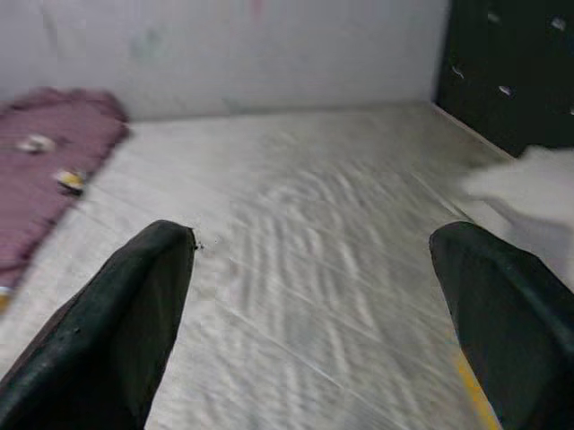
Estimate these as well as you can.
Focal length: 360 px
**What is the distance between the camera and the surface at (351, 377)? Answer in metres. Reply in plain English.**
The camera is separated from the surface at (351, 377) by 0.528 metres.

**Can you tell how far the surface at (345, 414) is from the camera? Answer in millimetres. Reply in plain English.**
Along the camera's viewing axis, the surface at (345, 414) is 484 millimetres out.

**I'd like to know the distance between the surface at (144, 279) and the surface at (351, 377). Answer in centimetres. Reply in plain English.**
Going straight from the surface at (144, 279) to the surface at (351, 377) covers 52.4 centimetres.

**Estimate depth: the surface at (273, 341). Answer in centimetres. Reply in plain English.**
The distance between the lens and the surface at (273, 341) is 58.4 centimetres.

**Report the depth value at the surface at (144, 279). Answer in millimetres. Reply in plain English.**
From where the picture was taken, the surface at (144, 279) is about 70 millimetres away.

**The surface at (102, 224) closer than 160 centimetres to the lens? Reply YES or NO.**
YES.

